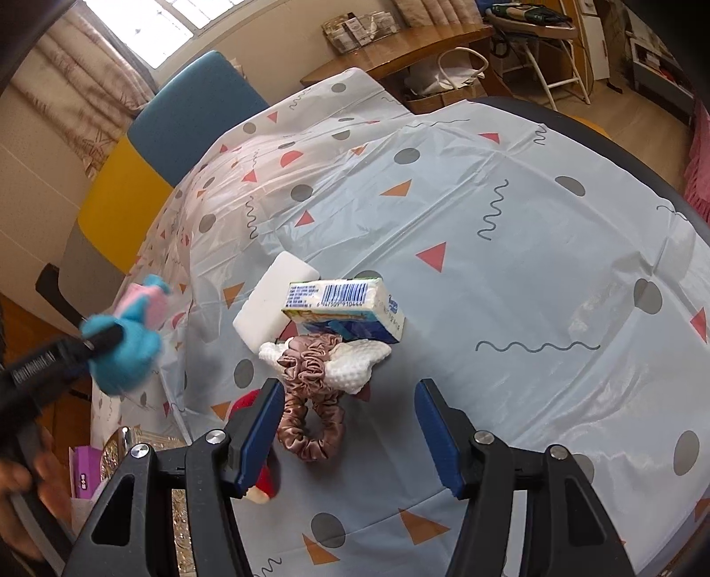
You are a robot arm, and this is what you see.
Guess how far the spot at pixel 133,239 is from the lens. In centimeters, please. 70.2 centimeters
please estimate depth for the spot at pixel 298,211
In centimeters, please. 32.8 centimeters
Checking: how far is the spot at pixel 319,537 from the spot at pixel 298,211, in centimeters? 34.8 centimeters
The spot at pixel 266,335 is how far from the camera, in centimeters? 24.6 centimeters
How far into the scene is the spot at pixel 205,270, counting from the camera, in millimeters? 312 millimeters
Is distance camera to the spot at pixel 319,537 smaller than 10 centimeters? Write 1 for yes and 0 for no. 0
